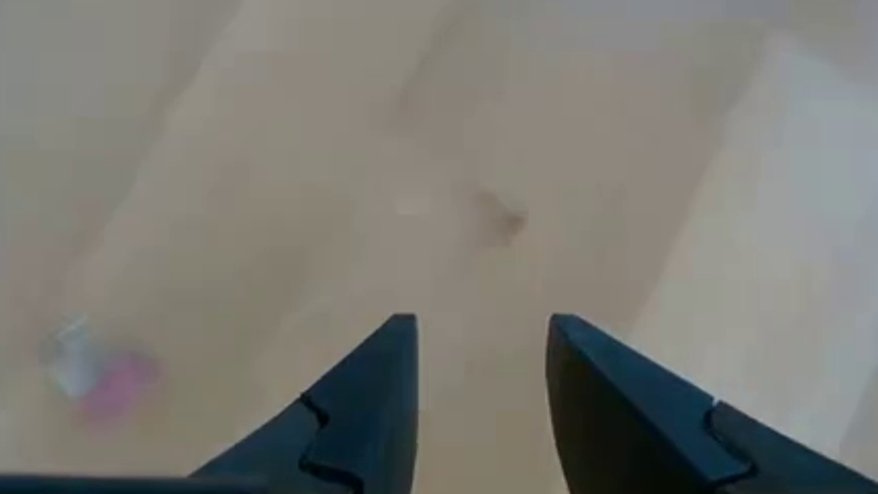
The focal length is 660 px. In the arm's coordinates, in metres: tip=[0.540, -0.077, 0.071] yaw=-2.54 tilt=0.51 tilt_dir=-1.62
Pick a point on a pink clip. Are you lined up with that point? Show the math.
Pink clip: at (105, 378)
Spot straight below the gripper: (357, 314)
Error right in the picture ~ -0.061 m
Error up in the picture ~ -0.014 m
Picture right, in the arm's axes = (cos(yaw), sin(yaw)) = (cos(-2.54), sin(-2.54)) = (-0.824, -0.566)
Picture up, in the arm's axes = (-sin(yaw), cos(yaw)) = (0.566, -0.824)
Move = error right * picture right + error up * picture up = -0.061 * (-0.824, -0.566) + (-0.014) * (0.566, -0.824) = (0.042, 0.046) m
Target = tip + move = (0.540, -0.077) + (0.042, 0.046) = (0.582, -0.031) m
Distance to move = sqrt(0.042**2 + 0.046**2) = 0.062 m
Lined up (within 0.02 m)? 0.062 >= 0.02, so no
